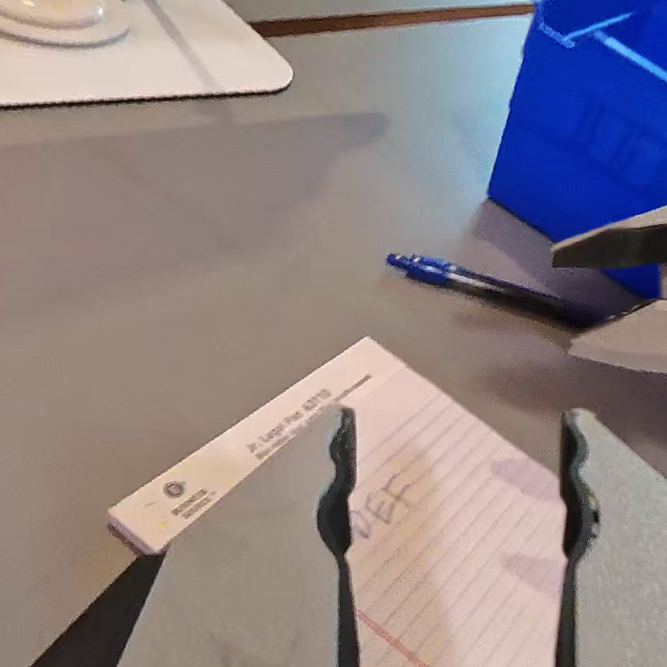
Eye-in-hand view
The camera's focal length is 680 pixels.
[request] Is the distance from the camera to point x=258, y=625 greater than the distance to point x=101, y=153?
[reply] No
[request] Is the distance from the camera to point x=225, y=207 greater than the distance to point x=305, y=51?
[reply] No
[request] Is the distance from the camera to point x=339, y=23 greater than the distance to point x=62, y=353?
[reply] Yes
